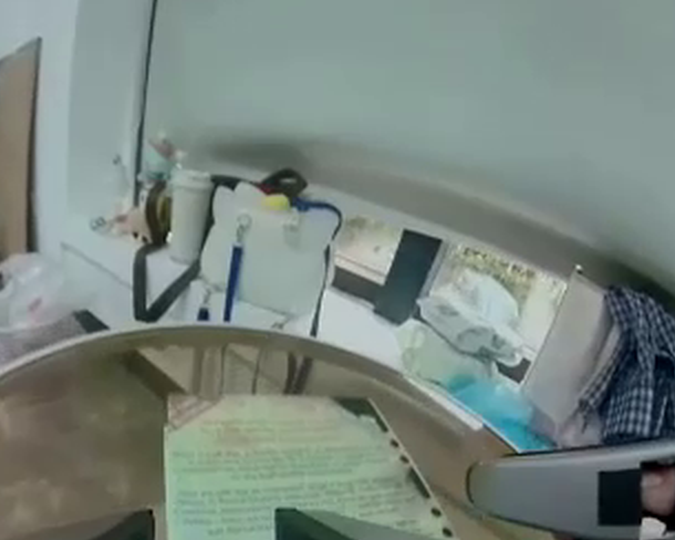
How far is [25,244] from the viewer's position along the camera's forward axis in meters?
0.964

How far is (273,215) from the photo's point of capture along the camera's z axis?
21.87 inches

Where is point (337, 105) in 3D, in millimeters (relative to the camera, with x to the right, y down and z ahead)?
(13, -331, 688)

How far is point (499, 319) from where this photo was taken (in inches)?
32.14

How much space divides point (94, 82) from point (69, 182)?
310 millimetres

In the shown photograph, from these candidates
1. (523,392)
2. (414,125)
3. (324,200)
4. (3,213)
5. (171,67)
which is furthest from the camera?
(3,213)

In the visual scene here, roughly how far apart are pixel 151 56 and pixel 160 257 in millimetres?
696

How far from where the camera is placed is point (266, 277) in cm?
57.8

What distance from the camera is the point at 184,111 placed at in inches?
33.78

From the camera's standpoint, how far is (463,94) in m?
0.586

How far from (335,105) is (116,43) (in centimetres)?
71.2

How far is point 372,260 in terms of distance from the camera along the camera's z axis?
0.872m

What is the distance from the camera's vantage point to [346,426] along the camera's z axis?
0.776 feet

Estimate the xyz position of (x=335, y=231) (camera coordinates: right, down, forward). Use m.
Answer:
(-0.003, -0.066, 0.601)

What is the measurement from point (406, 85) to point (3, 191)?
162.0 centimetres

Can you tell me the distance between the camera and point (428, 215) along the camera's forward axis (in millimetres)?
649

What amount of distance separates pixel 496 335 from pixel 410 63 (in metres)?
0.487

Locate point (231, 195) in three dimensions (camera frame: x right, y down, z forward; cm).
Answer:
(-17.6, -13.4, 56.9)

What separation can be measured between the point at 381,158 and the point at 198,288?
43.1 centimetres

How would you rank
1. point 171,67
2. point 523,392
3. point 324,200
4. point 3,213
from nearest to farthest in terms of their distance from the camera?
point 523,392 < point 324,200 < point 171,67 < point 3,213

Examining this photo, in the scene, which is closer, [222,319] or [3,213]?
[222,319]

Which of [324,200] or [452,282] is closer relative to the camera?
[324,200]

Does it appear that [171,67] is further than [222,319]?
Yes
